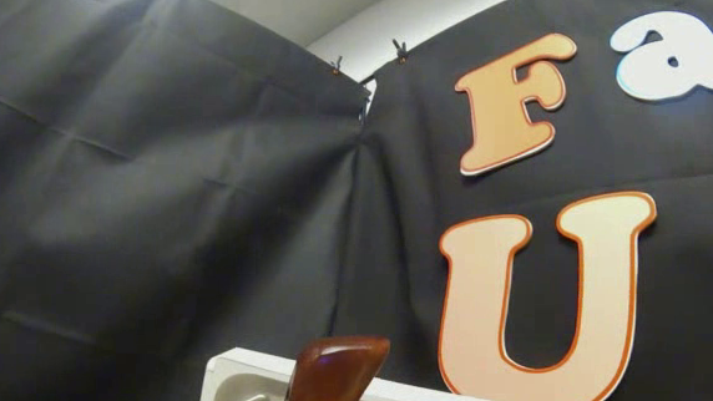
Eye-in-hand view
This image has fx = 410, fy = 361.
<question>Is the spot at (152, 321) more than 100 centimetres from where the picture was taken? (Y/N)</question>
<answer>N</answer>
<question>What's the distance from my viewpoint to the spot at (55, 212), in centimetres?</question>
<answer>Approx. 61.2 centimetres</answer>
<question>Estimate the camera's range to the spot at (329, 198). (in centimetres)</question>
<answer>Approx. 104.4 centimetres</answer>
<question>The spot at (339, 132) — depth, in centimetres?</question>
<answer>Approx. 118.7 centimetres</answer>
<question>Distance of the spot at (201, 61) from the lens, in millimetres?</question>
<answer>Approx. 941 millimetres</answer>
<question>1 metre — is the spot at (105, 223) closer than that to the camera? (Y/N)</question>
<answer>Y</answer>
